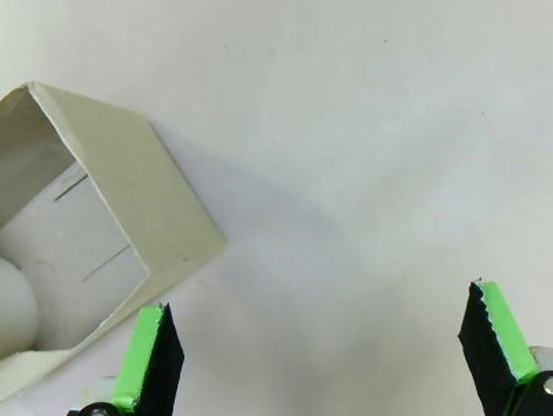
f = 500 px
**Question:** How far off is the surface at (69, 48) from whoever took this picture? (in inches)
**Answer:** 10.4 inches

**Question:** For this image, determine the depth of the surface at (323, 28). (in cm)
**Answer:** 23.9 centimeters

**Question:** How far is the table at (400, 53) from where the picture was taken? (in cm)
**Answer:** 23.2 centimeters

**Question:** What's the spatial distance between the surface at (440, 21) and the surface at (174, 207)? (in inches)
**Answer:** 6.2 inches

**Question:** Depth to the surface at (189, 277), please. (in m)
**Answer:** 0.251 meters

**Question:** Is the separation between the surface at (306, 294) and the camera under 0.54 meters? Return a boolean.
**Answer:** true

